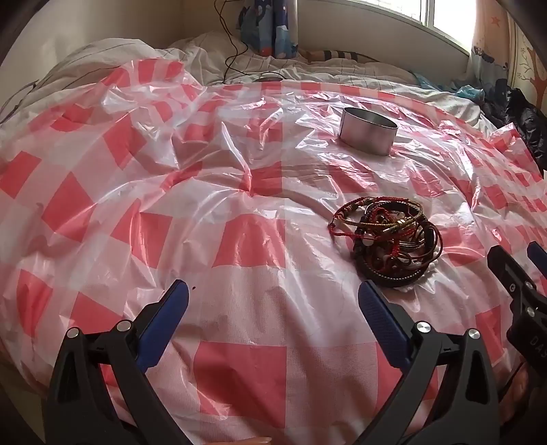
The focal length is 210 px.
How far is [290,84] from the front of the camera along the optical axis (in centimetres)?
51.1

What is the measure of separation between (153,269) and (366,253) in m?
0.173

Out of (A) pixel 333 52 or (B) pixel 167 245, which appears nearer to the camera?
(B) pixel 167 245

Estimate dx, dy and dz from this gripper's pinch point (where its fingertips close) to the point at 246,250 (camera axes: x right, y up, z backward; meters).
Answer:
(-0.019, 0.015, -0.026)

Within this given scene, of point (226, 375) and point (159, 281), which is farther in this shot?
point (159, 281)

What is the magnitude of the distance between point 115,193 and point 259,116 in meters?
0.255

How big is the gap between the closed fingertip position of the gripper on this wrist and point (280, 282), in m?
0.008

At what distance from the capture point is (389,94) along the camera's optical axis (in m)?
0.467

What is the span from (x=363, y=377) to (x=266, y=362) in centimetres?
5.8

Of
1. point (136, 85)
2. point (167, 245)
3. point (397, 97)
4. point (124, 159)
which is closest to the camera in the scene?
point (167, 245)

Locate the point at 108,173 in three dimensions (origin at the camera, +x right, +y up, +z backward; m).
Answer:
(-0.183, 0.055, -0.179)

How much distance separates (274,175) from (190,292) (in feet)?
0.547

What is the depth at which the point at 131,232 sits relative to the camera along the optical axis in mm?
151

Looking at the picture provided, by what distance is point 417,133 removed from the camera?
36.9cm

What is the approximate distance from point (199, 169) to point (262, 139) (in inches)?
4.06

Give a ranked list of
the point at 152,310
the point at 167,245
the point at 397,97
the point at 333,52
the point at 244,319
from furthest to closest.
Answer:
the point at 333,52 → the point at 397,97 → the point at 167,245 → the point at 244,319 → the point at 152,310

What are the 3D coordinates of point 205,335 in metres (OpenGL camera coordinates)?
(-0.040, -0.069, -0.112)

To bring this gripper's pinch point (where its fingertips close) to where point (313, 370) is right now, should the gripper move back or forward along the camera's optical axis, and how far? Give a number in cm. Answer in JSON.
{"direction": "back", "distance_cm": 3.4}

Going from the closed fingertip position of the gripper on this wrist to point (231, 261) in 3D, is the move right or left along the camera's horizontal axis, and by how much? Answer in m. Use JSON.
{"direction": "left", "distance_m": 0.029}

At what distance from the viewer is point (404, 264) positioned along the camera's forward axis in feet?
0.459

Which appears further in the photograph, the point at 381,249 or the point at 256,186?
the point at 256,186

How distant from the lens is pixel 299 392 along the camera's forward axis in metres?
0.090

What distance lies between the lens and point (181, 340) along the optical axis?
0.110 meters

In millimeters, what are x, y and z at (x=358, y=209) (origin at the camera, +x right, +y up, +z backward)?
(88, 14, -202)

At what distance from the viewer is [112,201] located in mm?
171

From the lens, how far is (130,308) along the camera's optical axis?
0.385 feet

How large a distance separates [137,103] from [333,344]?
1.153ft
